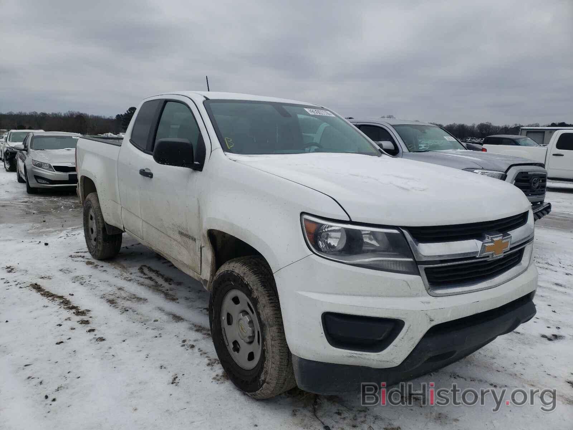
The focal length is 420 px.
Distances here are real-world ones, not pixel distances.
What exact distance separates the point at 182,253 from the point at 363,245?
1651mm

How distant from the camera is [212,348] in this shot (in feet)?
9.80

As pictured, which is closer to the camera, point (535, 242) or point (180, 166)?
point (180, 166)

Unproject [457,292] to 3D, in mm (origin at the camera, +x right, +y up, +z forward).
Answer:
(796, -360, 1967)

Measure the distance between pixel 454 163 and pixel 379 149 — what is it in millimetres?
2935

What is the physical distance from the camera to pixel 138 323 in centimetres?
339

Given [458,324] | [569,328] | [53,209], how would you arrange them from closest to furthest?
1. [458,324]
2. [569,328]
3. [53,209]

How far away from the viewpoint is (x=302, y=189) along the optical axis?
205 cm

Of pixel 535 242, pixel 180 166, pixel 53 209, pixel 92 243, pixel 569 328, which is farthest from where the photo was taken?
pixel 53 209

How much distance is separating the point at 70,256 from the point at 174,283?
1.80m

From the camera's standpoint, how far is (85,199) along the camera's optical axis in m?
5.14

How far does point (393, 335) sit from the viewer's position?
6.15ft

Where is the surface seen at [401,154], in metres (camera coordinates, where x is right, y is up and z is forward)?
(1.83, 0.95, 6.71)

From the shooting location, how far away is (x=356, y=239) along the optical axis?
1880 mm

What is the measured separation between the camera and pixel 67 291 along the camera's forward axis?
13.3 ft

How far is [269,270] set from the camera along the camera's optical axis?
222 cm

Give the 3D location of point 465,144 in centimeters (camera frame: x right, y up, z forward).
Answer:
(355, 139, 836)

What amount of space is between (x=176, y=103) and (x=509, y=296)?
282cm

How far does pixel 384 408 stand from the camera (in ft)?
7.80

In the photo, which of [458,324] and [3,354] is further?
[3,354]

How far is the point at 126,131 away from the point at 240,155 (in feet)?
6.84

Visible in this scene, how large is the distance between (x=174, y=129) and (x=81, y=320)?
5.65ft

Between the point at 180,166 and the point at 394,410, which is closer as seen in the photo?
the point at 394,410
